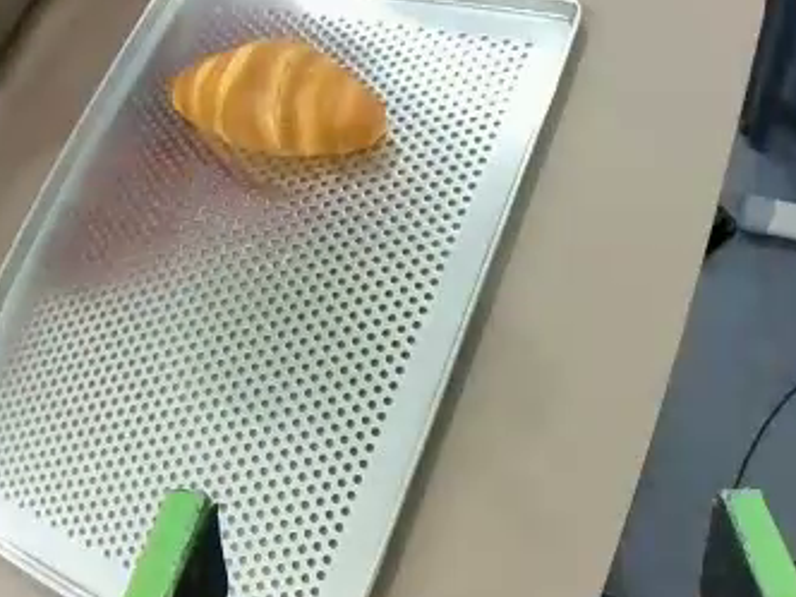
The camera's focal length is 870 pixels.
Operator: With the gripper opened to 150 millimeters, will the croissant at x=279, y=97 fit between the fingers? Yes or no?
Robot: Yes.
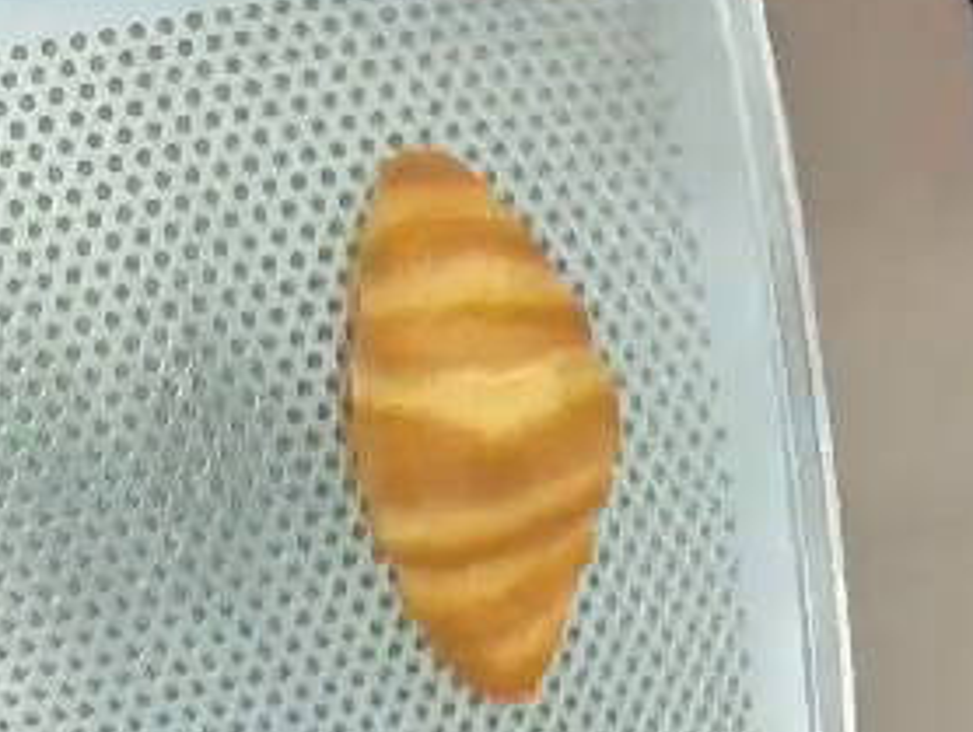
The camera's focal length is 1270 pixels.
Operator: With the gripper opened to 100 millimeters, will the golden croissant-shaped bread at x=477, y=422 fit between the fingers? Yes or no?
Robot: Yes.
